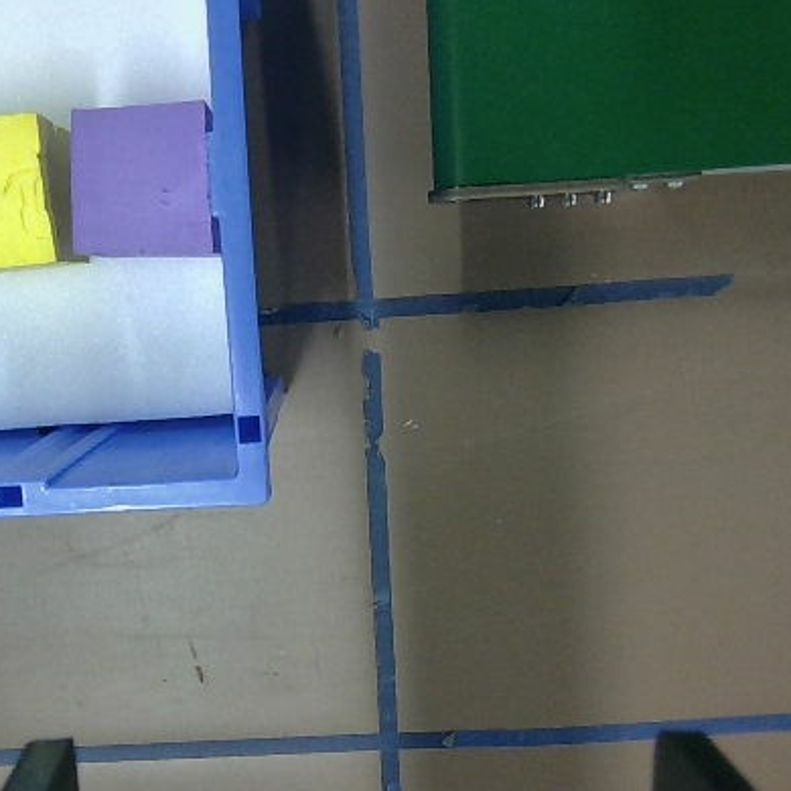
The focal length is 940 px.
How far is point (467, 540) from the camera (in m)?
0.50
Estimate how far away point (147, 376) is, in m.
0.45
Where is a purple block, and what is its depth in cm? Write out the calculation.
Position in the image: (142, 201)
Edges: (138, 106), (145, 254)
Size in the image = sqrt((145 - 138)**2 + (254 - 106)**2) = 148 px
Real size ~ 5.9 cm
Distance from the camera = focal length * real size / size in the image = 940 * 5.9 / 148 = 37.5 cm
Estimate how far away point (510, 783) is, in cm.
51.6
